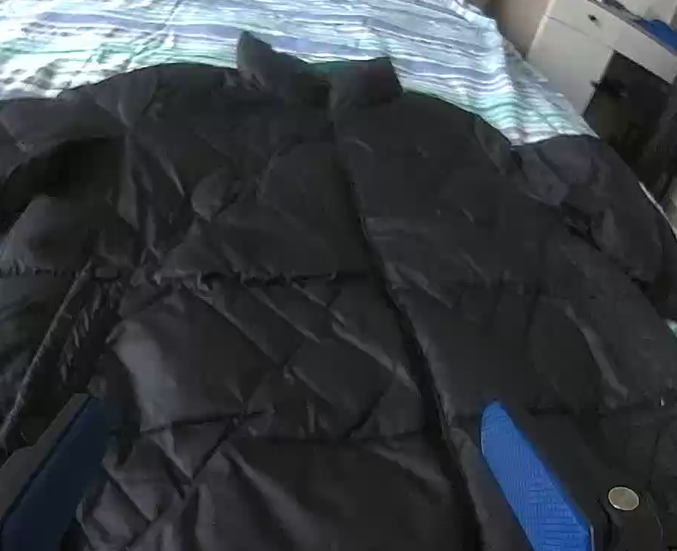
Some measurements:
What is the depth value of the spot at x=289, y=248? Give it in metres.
0.307 metres.
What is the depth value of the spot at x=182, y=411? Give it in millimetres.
Approximately 202 millimetres.
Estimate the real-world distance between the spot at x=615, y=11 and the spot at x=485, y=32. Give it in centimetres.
~104.3 centimetres
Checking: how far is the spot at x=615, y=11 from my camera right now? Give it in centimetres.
It's roughly 150.9 centimetres from the lens.
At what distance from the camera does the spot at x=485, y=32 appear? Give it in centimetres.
109.3 centimetres or so.
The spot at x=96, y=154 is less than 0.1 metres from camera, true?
No.
